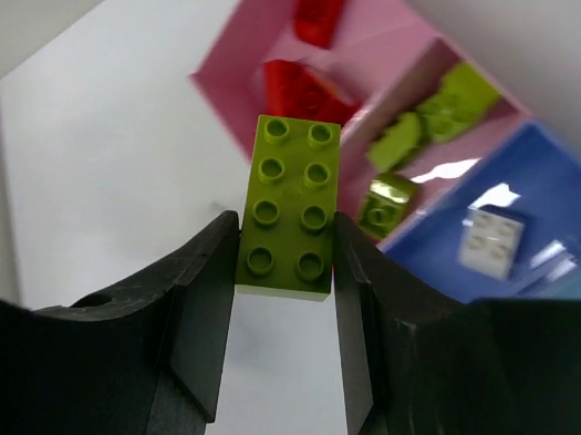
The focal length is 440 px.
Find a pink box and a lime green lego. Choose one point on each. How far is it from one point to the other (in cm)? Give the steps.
Pink box: at (388, 59), depth ≈ 35.2 cm
Lime green lego: at (290, 202), depth ≈ 14.4 cm
Offset in the image plane ≈ 12.3 cm
Depth offset = 35.2 - 14.4 = 20.8 cm
Distance = √(offset in the image plane² + depth offset²) = √(12.3² + 20.8²) = 24.2 cm
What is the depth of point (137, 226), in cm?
56.6
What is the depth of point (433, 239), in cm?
33.6
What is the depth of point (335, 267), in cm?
12.6
